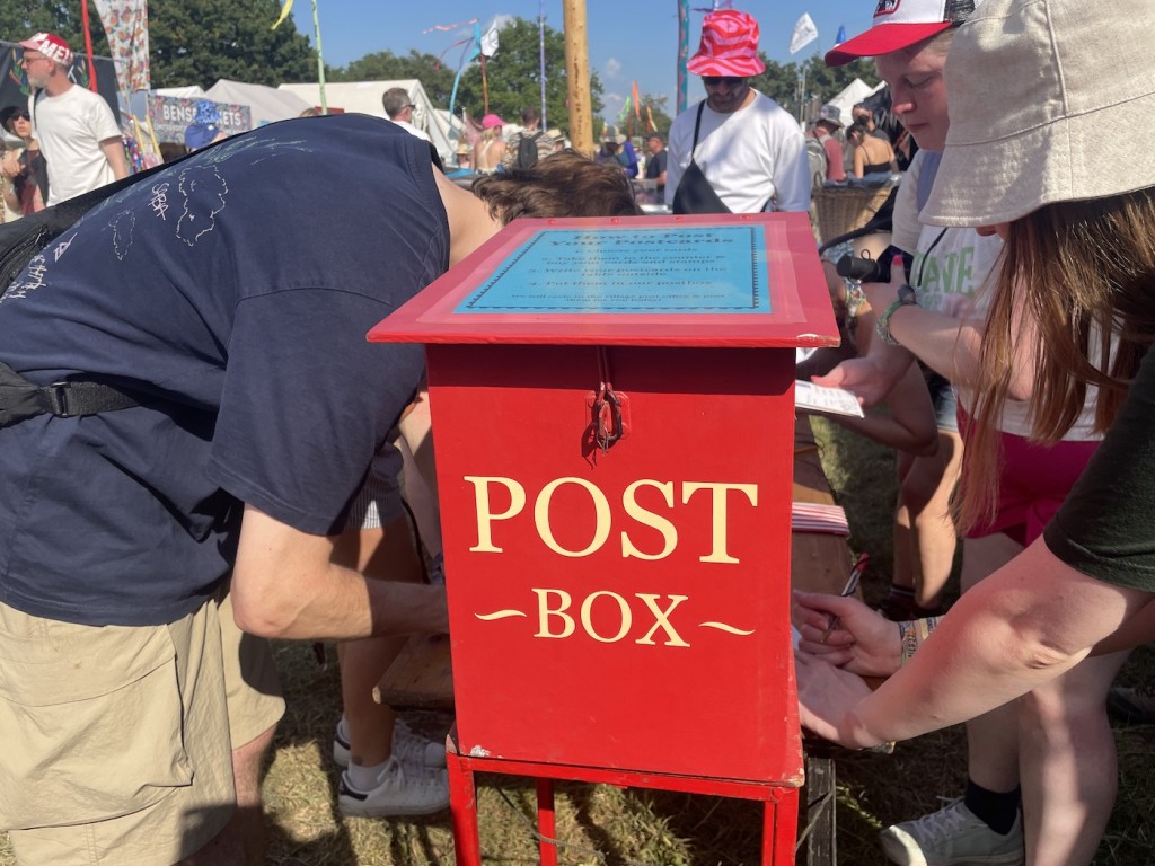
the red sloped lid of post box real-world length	1.6 feet
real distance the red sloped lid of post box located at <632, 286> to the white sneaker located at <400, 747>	3.5 feet
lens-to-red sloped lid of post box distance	4.1 feet
